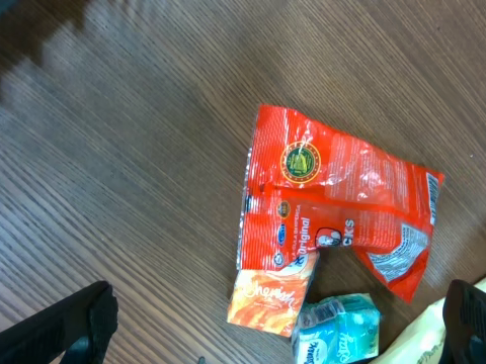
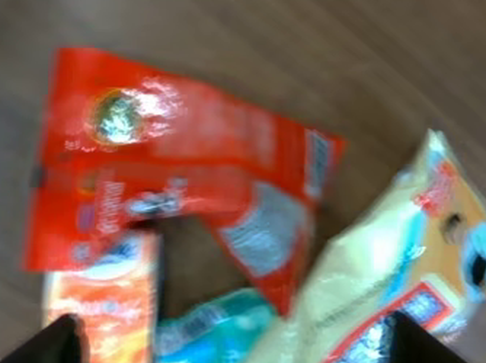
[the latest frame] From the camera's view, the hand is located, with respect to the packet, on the right.
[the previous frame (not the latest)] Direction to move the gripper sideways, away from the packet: left.
